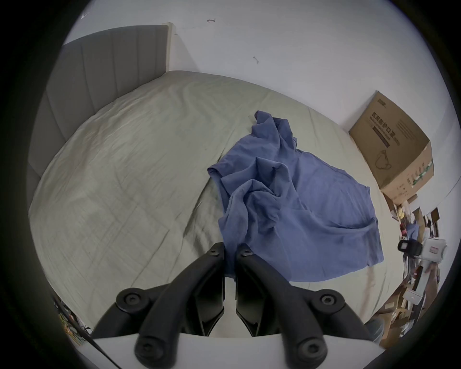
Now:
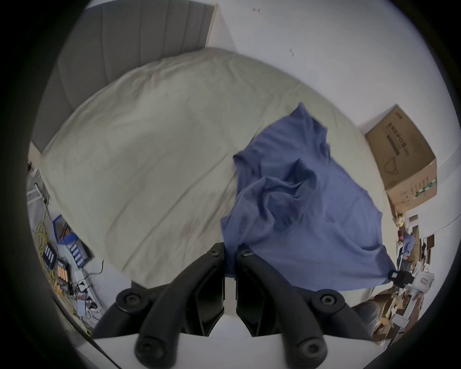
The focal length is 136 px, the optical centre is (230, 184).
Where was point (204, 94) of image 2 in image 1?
[145, 149]
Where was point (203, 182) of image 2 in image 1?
[144, 274]
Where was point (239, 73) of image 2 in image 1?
[193, 102]
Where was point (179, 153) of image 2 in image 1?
[119, 242]
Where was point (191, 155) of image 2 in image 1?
[130, 243]
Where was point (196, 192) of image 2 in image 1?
[140, 285]
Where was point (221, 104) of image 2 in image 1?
[162, 159]
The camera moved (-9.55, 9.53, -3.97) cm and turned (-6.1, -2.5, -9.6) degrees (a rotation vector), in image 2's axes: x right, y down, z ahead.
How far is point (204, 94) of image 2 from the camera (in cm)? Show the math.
Match in image 1: (145, 149)
Lens distortion: too large to triangulate
Depth ≈ 30.2 cm
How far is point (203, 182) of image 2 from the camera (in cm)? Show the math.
Match in image 1: (144, 274)
Lens distortion: too large to triangulate
Depth ≈ 20.0 cm
